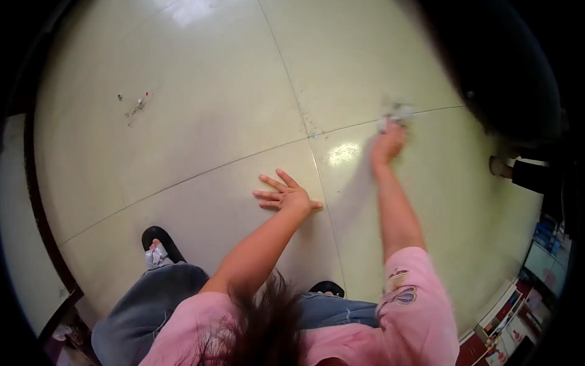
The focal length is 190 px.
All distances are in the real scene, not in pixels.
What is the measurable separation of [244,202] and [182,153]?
208 millimetres

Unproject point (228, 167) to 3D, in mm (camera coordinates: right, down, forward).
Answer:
(-153, -38, 441)

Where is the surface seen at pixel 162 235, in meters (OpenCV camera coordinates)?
(-0.372, 0.146, 0.437)

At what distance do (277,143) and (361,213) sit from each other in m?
0.28

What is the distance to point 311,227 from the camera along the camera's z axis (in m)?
0.50

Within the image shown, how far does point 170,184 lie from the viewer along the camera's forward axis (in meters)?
0.44

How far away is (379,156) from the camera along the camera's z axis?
0.41 m

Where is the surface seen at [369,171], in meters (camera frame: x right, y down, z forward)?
(0.195, -0.030, 0.451)

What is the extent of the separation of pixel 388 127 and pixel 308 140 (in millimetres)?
209

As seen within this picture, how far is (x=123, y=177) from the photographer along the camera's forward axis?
41.5cm

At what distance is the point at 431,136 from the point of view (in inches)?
17.01

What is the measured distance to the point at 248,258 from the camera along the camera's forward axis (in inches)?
10.01

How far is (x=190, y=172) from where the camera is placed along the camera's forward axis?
44.0cm

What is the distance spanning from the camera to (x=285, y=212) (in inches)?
13.69

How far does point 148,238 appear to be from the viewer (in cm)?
42.2
